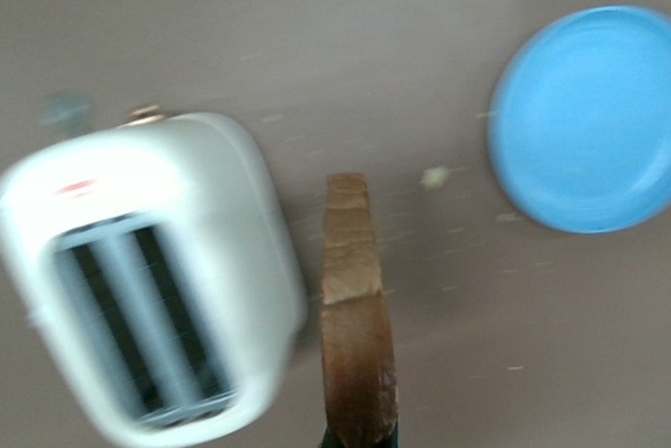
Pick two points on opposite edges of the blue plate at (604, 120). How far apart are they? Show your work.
Real span ≈ 20.0 cm
Edge pixels: (591, 7), (613, 230)
Apparent span = sqrt((613 - 591)^2 + (230 - 7)^2) = 224 px
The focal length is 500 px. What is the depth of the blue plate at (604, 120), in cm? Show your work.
Distance from the camera = focal length * real span / apparent span = 500 * 20.0 / 224 = 44.6 cm
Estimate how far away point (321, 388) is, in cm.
52.8
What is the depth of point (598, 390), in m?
0.549
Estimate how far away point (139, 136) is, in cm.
29.7
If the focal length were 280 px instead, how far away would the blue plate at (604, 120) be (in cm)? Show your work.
Distance from the camera = focal length * real span / apparent span = 280 * 20.0 / 224 = 25.0 cm
